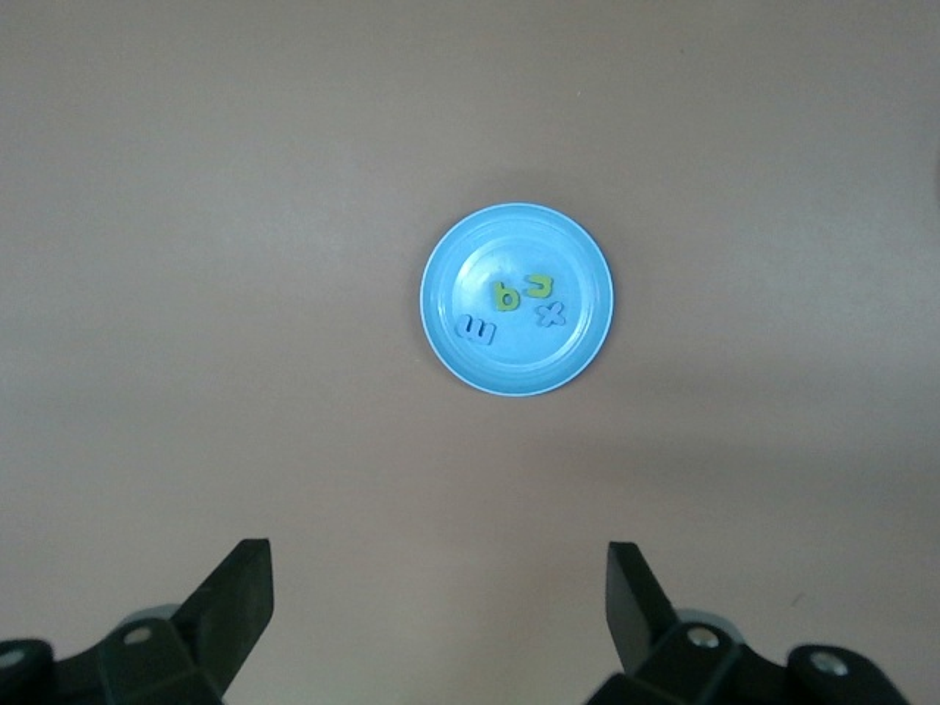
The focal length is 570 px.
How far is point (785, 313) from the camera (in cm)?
59.6
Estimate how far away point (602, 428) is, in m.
0.621
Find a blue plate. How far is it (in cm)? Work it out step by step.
Location: (517, 287)
Opposite edges: (448, 367), (585, 230)
Apparent span = √((585 − 448)² + (367 − 230)²) = 194 px
Actual span ≈ 20.0 cm
Depth = focal length × actual span ÷ apparent span = 570 × 20.0 ÷ 194 = 58.8 cm
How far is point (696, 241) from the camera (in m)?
0.594
